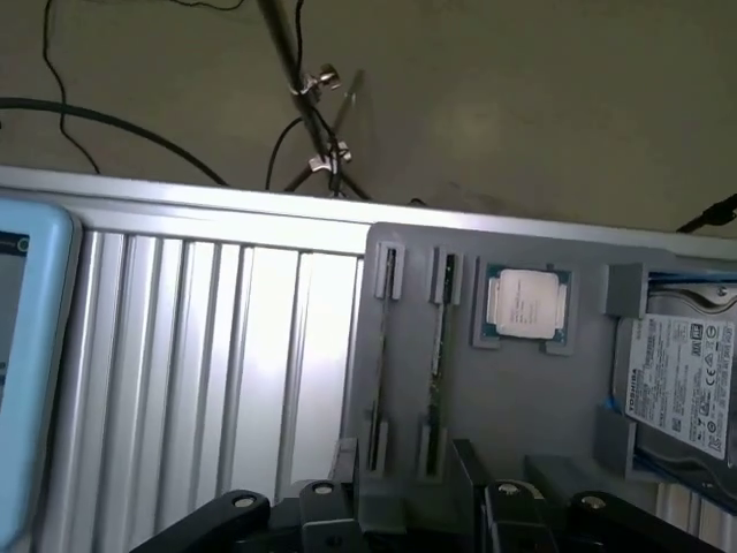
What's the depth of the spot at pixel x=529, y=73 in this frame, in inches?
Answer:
47.3in
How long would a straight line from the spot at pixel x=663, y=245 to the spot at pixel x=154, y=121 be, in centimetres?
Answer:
121.6cm
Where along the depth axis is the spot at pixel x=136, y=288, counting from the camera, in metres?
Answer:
0.305m
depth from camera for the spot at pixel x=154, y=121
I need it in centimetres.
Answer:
117.2cm
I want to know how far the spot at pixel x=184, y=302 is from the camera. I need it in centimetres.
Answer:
30.6cm
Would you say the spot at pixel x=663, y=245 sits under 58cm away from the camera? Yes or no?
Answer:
Yes
